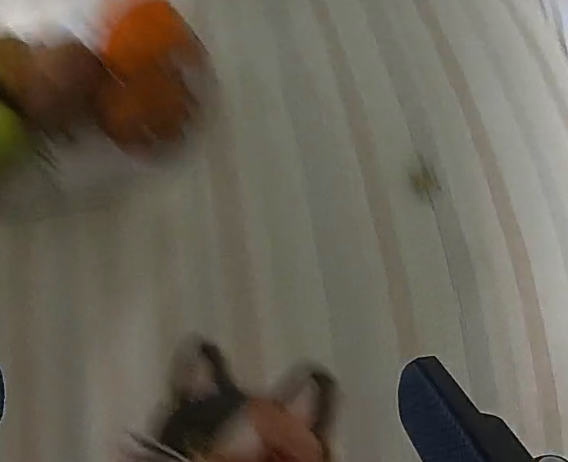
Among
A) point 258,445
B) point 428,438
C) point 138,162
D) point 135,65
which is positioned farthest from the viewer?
point 138,162

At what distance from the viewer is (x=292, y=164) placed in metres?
0.34

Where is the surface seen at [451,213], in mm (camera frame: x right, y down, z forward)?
(111, -11, 324)

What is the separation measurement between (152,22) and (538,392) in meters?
0.34

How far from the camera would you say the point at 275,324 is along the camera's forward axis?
1.001 ft

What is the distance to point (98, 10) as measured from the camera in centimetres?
39.3

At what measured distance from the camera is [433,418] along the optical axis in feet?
0.32

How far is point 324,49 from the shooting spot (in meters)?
0.37

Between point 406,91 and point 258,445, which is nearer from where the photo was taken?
point 258,445

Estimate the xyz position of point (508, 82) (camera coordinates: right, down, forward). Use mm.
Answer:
(178, -112, 355)

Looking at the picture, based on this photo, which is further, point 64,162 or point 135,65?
point 64,162

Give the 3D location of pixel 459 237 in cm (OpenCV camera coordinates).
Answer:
(11.5, 0.5, 31.8)

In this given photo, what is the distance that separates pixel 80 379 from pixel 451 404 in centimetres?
26.7

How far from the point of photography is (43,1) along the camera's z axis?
0.40m

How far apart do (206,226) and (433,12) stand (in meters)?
0.25

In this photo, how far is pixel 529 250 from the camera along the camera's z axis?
1.029 ft

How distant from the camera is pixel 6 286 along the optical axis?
0.32 m

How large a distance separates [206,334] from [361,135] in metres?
0.17

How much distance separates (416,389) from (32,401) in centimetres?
27.9

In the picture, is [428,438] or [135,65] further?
[135,65]

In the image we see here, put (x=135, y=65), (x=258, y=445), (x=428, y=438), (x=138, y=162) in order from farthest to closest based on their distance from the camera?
(x=138, y=162) → (x=135, y=65) → (x=258, y=445) → (x=428, y=438)

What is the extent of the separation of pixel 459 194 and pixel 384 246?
6.5 cm

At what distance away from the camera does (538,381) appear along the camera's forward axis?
28.6 cm
